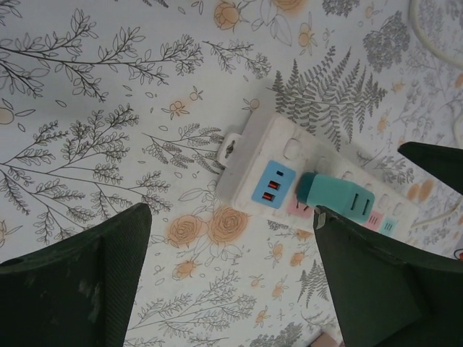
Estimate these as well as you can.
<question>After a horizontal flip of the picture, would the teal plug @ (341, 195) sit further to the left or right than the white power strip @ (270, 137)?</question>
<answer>left</answer>
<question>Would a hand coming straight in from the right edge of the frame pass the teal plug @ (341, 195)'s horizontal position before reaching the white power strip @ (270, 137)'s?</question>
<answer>yes</answer>
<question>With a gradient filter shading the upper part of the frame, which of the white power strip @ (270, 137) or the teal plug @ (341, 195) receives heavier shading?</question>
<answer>the white power strip</answer>
